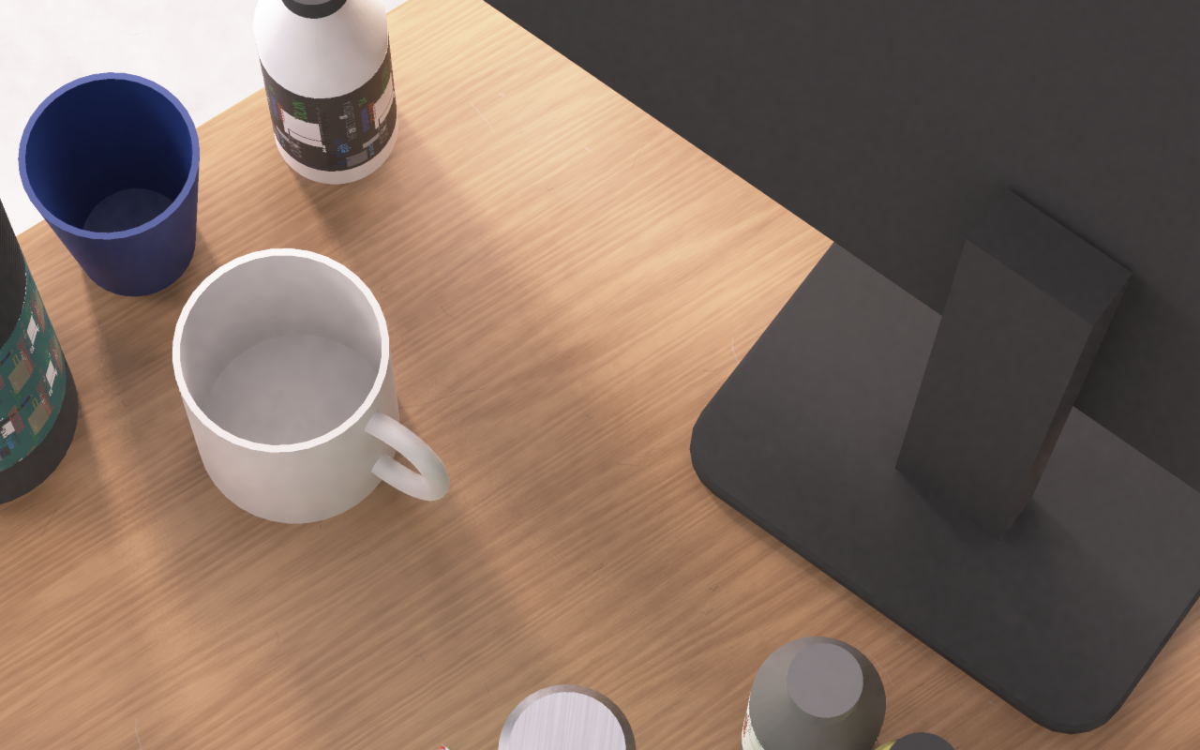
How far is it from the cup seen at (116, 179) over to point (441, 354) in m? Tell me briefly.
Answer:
Just about 0.16 metres.
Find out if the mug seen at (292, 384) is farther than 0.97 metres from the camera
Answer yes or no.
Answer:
yes
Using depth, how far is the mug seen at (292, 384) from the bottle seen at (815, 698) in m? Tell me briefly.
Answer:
Somewhere around 0.30 metres.
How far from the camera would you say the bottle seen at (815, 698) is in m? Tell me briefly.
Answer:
Maybe 1.33 metres.
